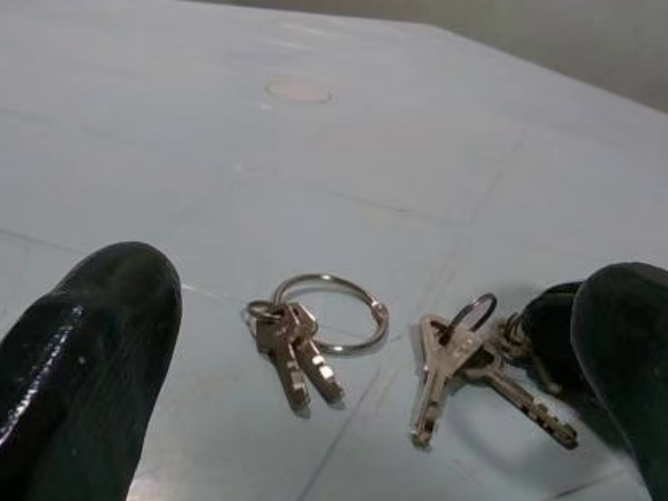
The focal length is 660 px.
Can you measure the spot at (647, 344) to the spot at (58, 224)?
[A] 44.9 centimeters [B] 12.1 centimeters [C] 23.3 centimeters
[C]
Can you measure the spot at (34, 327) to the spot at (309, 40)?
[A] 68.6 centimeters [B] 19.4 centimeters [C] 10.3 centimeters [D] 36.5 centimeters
[A]
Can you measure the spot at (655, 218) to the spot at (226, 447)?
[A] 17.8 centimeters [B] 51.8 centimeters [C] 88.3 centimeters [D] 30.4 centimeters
[D]
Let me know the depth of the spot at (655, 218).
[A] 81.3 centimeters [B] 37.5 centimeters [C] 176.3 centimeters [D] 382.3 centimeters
[B]
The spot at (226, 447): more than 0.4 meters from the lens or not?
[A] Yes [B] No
[B]
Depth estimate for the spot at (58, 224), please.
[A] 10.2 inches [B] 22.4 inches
[A]
